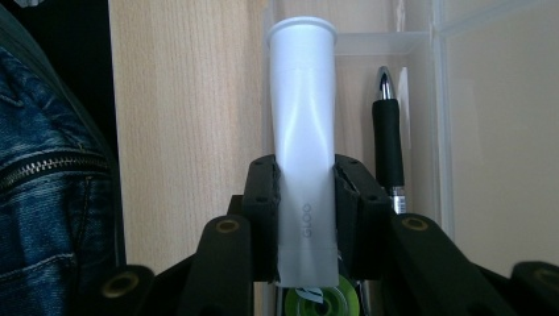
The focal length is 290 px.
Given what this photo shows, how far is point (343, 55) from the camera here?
13.9 cm

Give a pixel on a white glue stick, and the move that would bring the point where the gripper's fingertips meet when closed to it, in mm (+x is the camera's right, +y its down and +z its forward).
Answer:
(303, 125), offset (-1, -17, -22)

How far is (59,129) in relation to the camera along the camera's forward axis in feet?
0.596

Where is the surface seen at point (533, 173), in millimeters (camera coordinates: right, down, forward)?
(119, 7, 133)

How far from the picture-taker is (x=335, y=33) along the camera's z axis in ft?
0.326

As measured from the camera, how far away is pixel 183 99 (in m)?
0.142

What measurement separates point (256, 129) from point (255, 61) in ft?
0.112

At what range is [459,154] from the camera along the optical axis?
0.135 meters

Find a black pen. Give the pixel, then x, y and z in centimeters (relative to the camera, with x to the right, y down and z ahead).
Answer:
[388,140], at (4.8, -0.8, 12.5)

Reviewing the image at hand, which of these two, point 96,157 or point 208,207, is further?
point 96,157

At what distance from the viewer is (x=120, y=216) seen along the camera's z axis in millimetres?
201

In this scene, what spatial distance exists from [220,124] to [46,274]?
0.439 ft

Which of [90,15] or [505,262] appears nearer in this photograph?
[505,262]

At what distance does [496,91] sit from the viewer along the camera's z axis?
13.5 cm

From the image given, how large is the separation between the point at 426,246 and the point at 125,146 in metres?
0.137

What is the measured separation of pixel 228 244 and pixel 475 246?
0.126m

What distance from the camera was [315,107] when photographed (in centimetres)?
9.1

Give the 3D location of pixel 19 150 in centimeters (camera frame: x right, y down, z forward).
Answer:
(-15.1, -0.4, 16.5)
